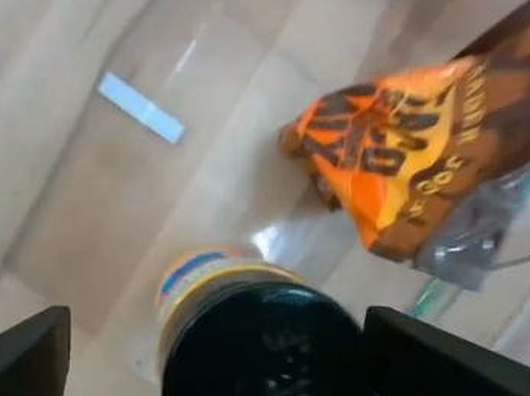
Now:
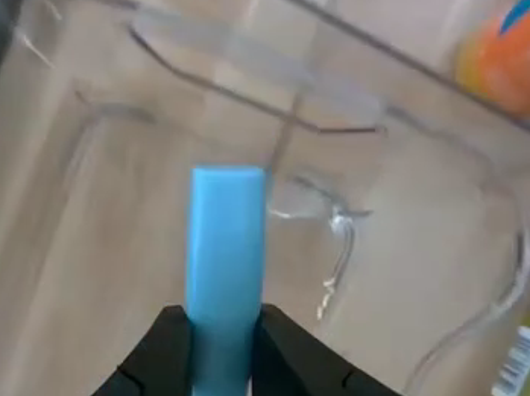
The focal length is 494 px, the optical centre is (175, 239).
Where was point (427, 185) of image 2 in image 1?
out of view
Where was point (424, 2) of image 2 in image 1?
[136, 216]
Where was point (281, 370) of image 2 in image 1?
on the gripper
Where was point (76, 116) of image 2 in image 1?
out of view
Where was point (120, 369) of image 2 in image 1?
on the gripper
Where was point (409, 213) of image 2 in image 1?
out of view
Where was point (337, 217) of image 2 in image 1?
out of view
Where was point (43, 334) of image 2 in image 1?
out of view
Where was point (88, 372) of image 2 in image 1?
out of view
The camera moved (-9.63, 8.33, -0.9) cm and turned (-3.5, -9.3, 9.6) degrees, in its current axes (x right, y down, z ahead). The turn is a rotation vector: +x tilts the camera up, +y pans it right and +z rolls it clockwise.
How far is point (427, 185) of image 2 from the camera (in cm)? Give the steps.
In image 1: out of view, so can't triangulate
Depth by eye ≈ 22.5 cm
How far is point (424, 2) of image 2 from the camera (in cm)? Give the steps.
In image 1: (136, 216)
Lens distortion: small
Corrected for the turn = (136, 216) rotated by (3.5, 9.3, -9.6) degrees = (210, 186)
Disparity in x = 210 - 424 = -214 px
Pixels from centre = 210 - 175 = 35 px
Depth = (focal length · move right - pixels from centre · move ahead) / disparity = (494 · (-9.63) - 35 · (-0.9)) / (-214) = (-4757.22 - (-31.5)) / (-214) = -4725.72 / (-214) = 22.1 cm
